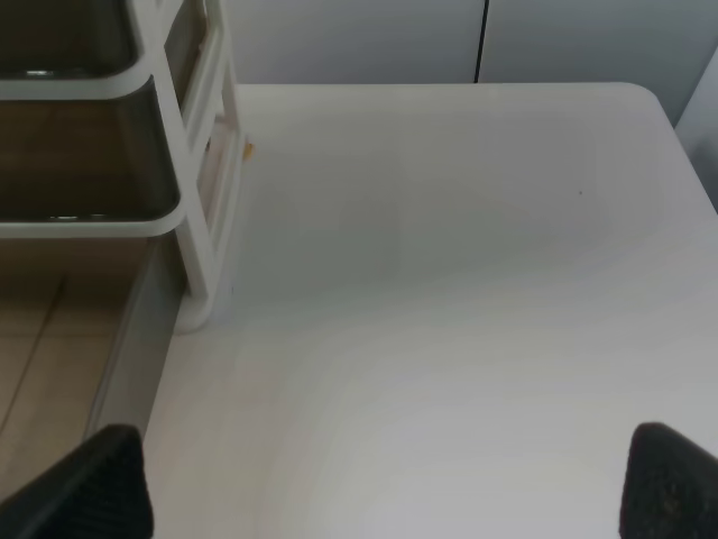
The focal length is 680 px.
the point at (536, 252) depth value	19.5 in
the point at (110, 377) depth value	12.6 in
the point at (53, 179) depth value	13.8 in
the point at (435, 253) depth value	19.4 in
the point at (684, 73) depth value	27.5 in
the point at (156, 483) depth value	4.5 in
